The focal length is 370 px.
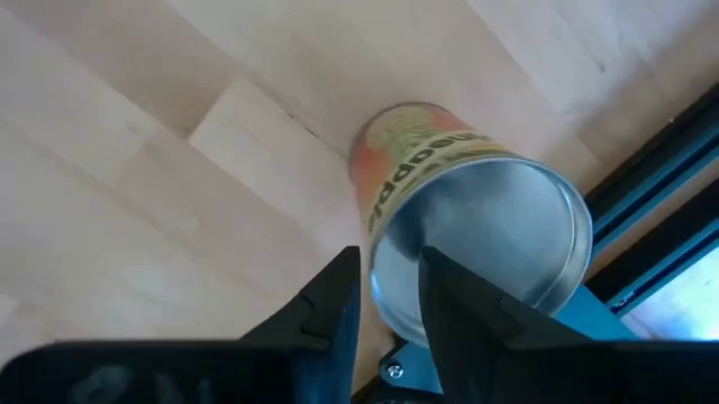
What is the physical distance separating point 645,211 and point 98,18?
0.292 metres

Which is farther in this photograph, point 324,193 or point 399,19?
point 324,193

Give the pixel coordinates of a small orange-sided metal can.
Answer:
(472,237)

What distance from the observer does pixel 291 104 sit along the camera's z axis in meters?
0.181

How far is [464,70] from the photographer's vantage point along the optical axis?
0.180m

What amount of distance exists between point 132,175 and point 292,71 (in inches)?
3.96

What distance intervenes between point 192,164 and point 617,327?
24.2 cm

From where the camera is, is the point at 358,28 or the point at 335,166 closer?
the point at 358,28

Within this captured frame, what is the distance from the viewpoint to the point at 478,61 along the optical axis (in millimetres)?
179

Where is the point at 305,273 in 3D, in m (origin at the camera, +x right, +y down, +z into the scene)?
(-0.031, 0.043, 0.218)

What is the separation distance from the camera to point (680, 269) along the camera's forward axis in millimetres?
211

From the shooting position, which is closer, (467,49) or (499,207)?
(499,207)

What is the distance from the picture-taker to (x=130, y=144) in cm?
18.3

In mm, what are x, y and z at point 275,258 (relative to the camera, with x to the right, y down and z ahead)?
(-48, 34, 214)

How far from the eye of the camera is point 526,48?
178 mm

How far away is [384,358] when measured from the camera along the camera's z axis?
22.6cm

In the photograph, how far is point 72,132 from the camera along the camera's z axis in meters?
0.179

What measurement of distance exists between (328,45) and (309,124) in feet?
0.126
